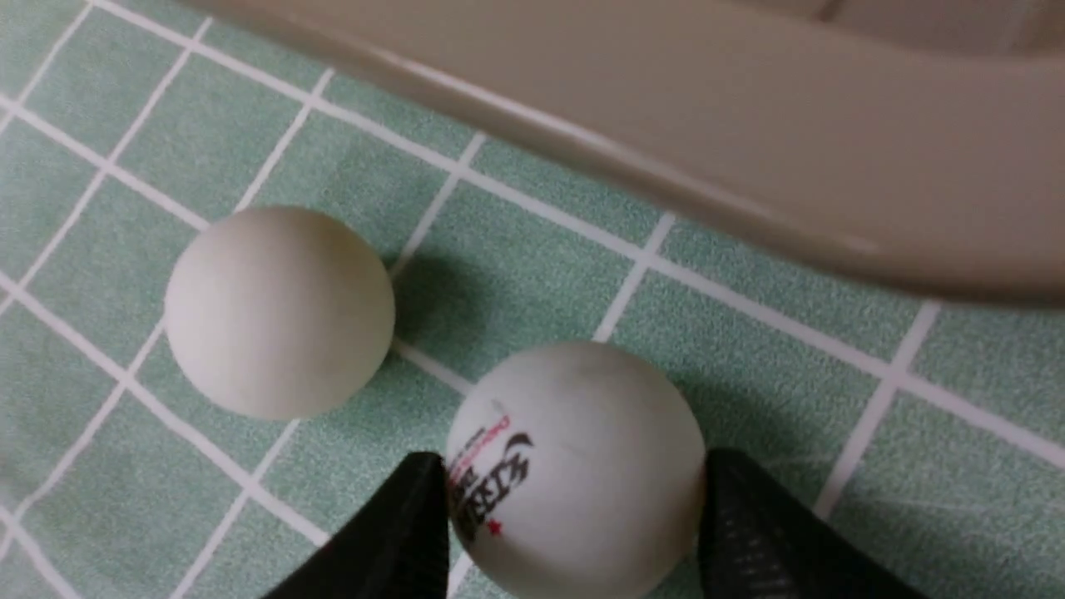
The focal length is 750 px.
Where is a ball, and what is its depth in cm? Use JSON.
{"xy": [575, 439], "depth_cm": 9.9}
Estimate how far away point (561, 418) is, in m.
0.101
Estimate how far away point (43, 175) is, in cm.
20.7
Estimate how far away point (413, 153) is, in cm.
16.8
